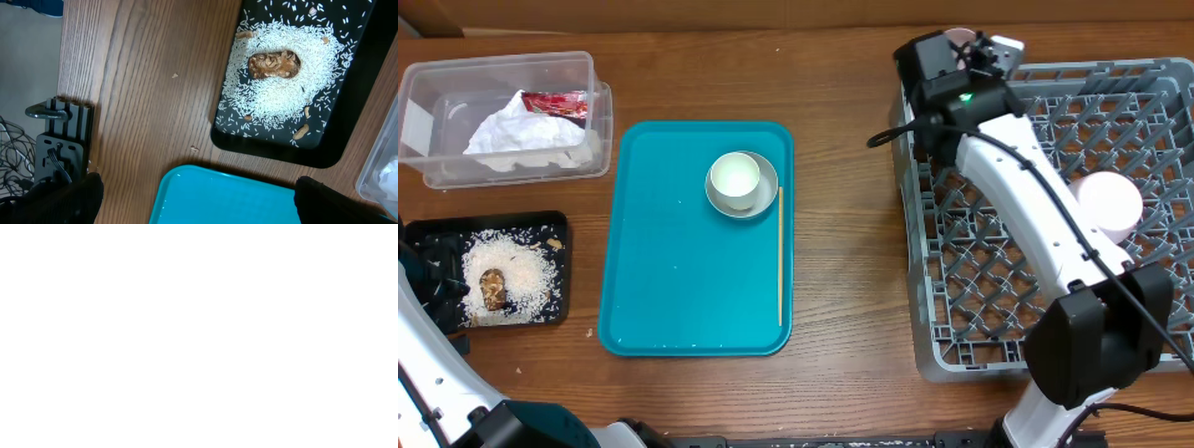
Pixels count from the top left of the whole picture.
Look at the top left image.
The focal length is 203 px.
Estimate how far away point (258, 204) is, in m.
0.343
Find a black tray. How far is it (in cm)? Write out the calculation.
Pixel: (354, 93)
Opposite edges: (229, 53), (370, 91)
Apparent size = √((370 − 229)² + (91 − 53)²) = 146 px
Physical size ≈ 19.7 cm
Distance from the camera = focal length × physical size / apparent size = 203 × 19.7 / 146 = 27.4 cm
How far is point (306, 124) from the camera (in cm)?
30.1
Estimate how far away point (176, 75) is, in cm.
28.8
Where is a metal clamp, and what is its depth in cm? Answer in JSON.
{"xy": [46, 112], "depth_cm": 28.2}
